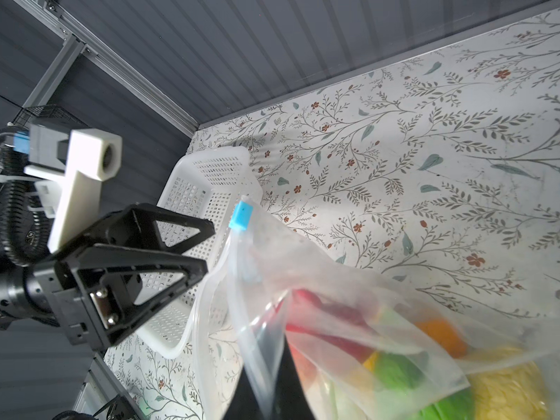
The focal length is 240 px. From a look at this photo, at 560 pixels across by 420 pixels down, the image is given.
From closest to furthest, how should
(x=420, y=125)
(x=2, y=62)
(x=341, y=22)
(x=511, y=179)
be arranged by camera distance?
1. (x=511, y=179)
2. (x=420, y=125)
3. (x=341, y=22)
4. (x=2, y=62)

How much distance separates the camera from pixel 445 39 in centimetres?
41.2

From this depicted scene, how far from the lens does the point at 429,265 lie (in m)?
0.299

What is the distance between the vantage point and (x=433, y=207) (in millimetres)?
320

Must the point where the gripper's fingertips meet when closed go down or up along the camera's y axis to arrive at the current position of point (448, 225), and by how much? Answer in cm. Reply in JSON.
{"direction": "up", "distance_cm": 3.0}

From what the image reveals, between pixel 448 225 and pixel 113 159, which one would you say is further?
pixel 448 225

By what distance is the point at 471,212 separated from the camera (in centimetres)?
29.5

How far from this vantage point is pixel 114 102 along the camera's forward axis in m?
0.676

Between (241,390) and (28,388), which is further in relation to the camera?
(28,388)

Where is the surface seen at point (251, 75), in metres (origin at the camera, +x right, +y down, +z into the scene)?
(-0.077, -0.331, 0.610)

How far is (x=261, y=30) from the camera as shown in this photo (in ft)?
1.612

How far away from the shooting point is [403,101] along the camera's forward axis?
15.87 inches

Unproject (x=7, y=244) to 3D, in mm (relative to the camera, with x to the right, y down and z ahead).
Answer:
(-200, 24, 164)

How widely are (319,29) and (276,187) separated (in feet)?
0.997

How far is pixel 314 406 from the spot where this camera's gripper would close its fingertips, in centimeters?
8.8

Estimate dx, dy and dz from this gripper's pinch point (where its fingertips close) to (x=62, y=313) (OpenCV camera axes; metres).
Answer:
(-0.143, 0.018, 0.060)

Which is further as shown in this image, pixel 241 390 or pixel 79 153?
pixel 79 153

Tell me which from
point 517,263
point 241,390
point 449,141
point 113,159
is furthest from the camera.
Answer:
point 449,141

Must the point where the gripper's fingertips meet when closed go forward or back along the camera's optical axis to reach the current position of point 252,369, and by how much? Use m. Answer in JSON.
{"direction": "back", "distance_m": 0.025}

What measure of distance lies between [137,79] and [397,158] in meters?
0.773

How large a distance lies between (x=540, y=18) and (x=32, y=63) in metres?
0.975

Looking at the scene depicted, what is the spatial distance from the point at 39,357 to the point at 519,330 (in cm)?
92.3

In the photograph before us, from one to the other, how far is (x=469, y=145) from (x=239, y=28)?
0.479 meters

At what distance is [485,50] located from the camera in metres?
0.357

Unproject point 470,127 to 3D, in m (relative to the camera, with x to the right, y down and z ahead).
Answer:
(0.258, -0.106, 0.331)

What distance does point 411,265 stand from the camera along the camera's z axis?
0.310 meters

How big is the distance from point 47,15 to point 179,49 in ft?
1.040
